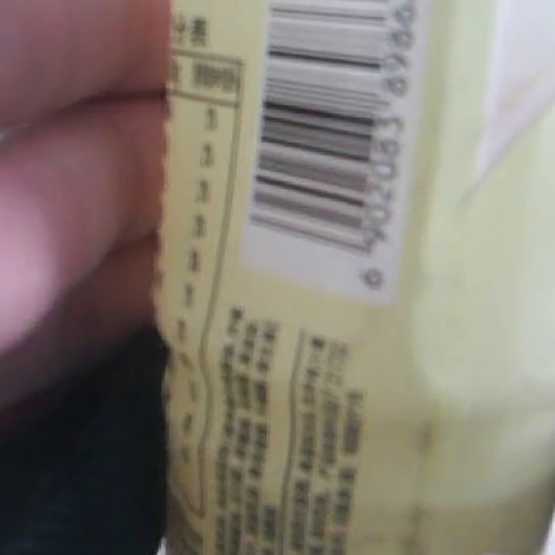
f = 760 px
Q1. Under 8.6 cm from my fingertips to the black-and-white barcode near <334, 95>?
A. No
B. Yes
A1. B. Yes

